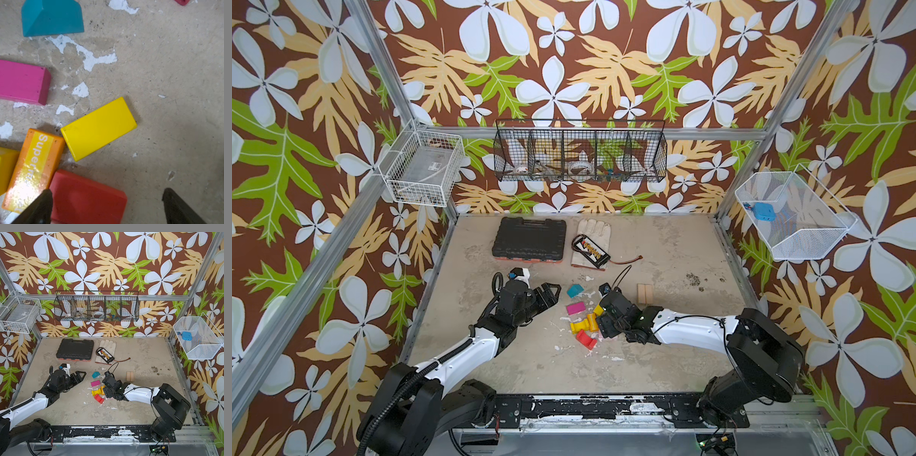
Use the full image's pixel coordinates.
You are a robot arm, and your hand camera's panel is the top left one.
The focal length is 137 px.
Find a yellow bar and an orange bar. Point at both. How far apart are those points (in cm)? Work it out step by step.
Yellow bar: pixel (99, 129), depth ≈ 11.2 cm
Orange bar: pixel (35, 166), depth ≈ 10.5 cm
Offset across the image ≈ 5.6 cm
Depth offset = 11.2 − 10.5 = 0.7 cm
Straight-line distance = √(offset across the image² + depth offset²) = √(5.6² + 0.7²) = 5.6 cm
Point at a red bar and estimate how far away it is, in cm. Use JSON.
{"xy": [87, 198], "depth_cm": 10.6}
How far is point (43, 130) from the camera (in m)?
0.122
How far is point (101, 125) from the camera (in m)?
0.112
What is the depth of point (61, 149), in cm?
11.4
